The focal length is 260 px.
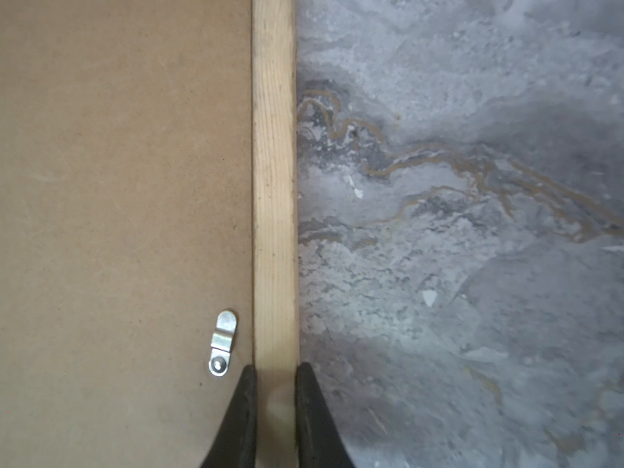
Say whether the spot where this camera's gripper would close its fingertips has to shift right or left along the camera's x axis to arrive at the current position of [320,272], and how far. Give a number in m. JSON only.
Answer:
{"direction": "right", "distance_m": 0.018}

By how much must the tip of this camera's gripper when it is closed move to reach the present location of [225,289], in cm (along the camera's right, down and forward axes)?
(-2.2, -2.7, 1.2)

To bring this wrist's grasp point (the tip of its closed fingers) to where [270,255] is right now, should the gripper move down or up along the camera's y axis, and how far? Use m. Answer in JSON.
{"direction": "up", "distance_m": 0.042}

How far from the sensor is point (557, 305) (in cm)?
10.8

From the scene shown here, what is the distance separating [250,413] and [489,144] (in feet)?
0.39

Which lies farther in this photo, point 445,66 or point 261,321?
point 445,66

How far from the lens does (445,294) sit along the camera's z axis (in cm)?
10.7

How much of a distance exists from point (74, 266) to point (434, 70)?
6.61 inches

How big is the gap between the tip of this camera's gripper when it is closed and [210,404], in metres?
0.03

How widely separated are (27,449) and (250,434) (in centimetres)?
11.8

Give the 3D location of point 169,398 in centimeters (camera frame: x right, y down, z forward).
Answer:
(-6.0, 6.4, 10.2)

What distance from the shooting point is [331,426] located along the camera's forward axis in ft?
0.22

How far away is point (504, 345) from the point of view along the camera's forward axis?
0.11 m

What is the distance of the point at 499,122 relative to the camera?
0.11 meters

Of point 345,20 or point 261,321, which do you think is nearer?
point 261,321

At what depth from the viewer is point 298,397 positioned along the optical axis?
0.08 metres

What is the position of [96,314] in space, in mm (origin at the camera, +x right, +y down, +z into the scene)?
(-93, 33, 101)

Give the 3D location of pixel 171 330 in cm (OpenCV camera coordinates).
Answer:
(-6.0, 3.8, 10.4)

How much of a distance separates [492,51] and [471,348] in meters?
0.11

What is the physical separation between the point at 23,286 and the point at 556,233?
21.6 centimetres

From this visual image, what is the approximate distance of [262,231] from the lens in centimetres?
9.0

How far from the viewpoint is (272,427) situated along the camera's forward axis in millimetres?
86

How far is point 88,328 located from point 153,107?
0.312 feet

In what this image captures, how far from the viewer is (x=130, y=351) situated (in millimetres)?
102
